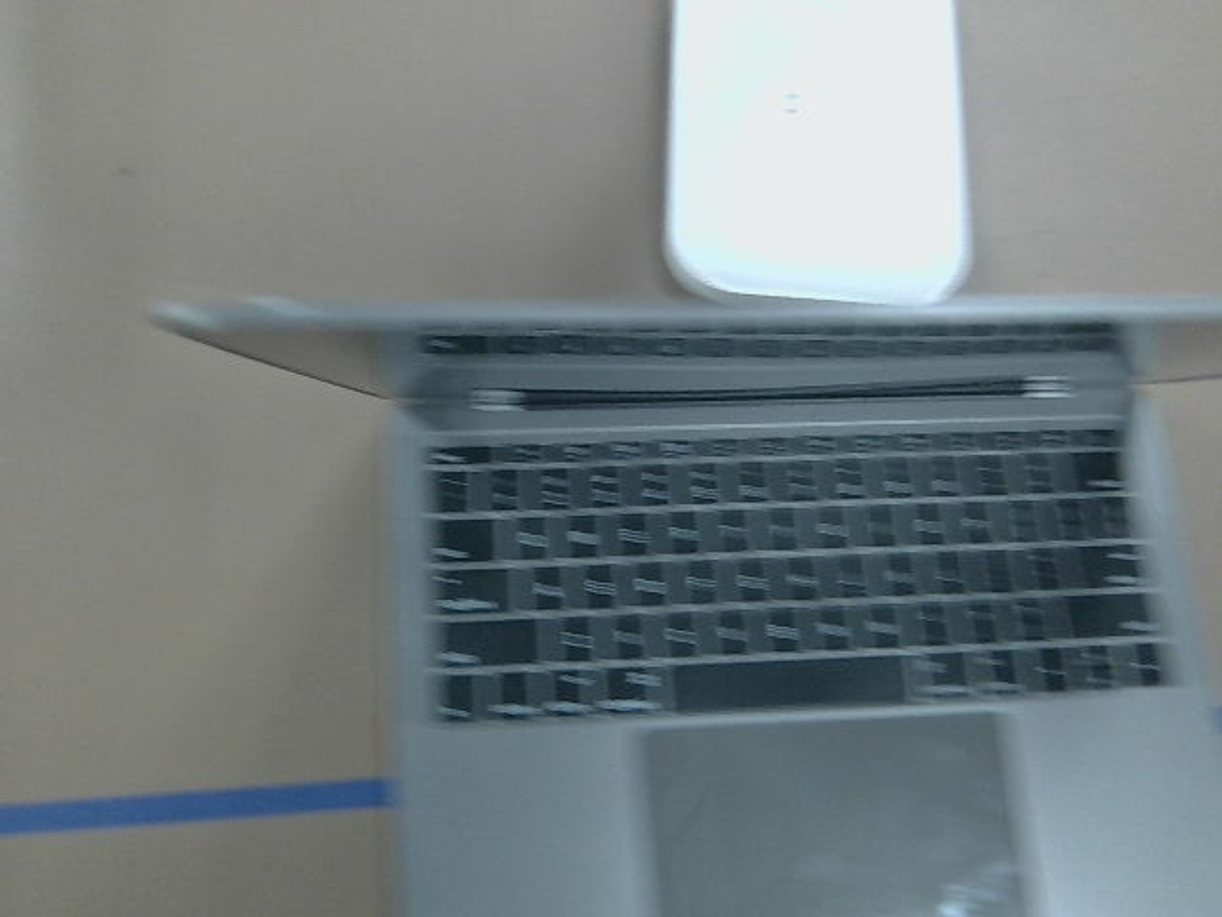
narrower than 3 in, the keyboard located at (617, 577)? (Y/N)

N

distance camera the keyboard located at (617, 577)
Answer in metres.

0.323 m from the camera.

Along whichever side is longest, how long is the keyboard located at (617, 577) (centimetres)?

Roughly 26.0 cm.

